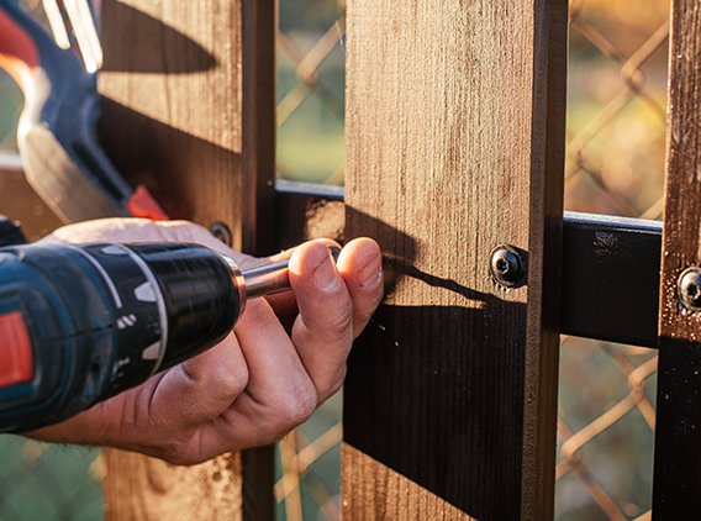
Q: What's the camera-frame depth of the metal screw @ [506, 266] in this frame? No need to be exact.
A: 41 cm.
